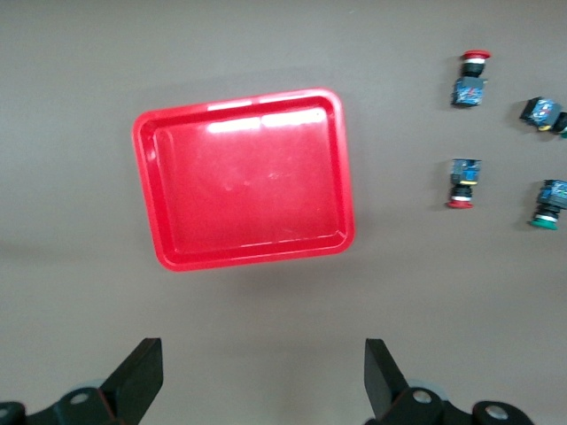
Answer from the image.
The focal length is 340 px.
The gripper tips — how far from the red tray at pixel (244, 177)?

Approximately 425 mm.

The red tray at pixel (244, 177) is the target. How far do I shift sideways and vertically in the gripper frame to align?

60 mm to the left, 90 mm up.

